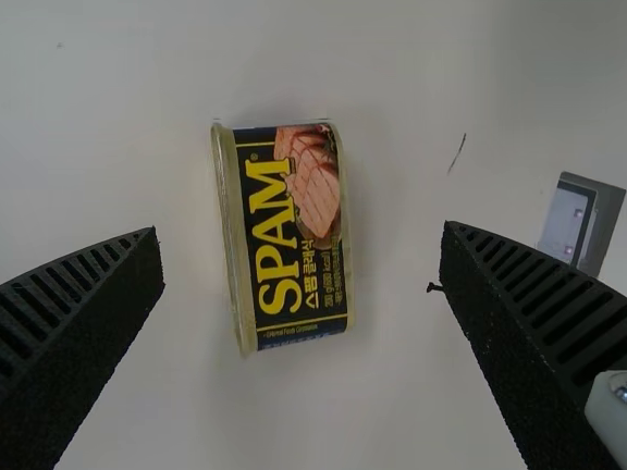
The whole can at (287, 236) lies at roughly 17.0 cm from the camera.
Looking through the camera, the point at (379, 131) is about 22.3 cm away.
In this image, the depth of the point at (214, 178) is roughly 21.2 cm.
In this image, the depth of the point at (545, 276) is roughly 8.8 cm.
From the lens, the point at (593, 333) is about 7.2 cm away.
The Euclidean distance from the point at (379, 131) to the whole can at (287, 236) measures 8.8 cm.
